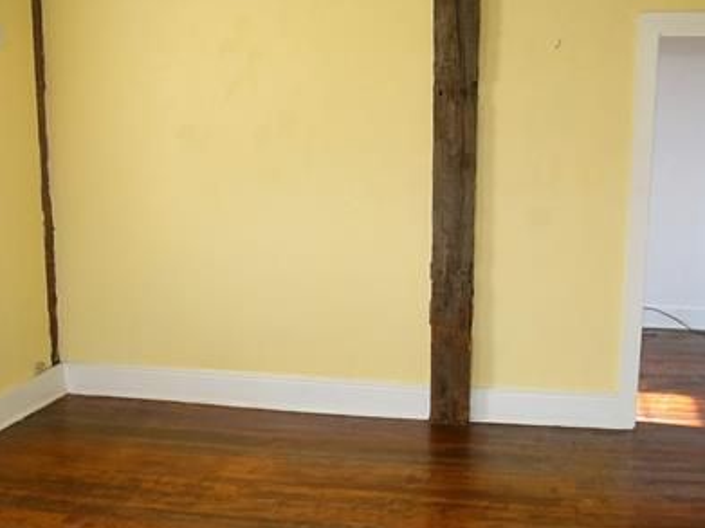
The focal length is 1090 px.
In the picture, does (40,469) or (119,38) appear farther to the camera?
(119,38)

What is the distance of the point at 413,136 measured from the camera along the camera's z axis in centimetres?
551

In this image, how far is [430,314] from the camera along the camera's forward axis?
5.59 metres

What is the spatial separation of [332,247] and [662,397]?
2.07 m

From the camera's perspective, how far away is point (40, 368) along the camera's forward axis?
590 cm

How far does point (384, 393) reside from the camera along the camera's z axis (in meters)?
5.71

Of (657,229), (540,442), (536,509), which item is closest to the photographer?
(536,509)

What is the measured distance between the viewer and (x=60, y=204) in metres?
5.97

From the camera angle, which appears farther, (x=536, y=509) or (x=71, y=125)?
(x=71, y=125)

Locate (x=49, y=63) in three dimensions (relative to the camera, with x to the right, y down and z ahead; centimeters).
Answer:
(-160, -104, 587)

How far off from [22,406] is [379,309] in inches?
76.7

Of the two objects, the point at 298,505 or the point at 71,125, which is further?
the point at 71,125

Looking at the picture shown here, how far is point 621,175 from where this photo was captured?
5370mm

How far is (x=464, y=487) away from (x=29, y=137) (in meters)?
2.93

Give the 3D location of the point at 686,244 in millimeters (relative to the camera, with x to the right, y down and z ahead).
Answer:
(2374, -127, 7814)

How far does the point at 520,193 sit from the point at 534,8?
877 mm

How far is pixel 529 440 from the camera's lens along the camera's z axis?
17.5 feet

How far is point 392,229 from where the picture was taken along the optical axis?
5.60 metres

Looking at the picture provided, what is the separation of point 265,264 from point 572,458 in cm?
189

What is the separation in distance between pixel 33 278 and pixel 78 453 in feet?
3.84

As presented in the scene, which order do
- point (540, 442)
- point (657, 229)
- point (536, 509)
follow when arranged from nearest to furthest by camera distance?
point (536, 509) < point (540, 442) < point (657, 229)

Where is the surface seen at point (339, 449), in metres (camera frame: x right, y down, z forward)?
(-0.06, 0.90, 5.20)

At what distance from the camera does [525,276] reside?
5526mm
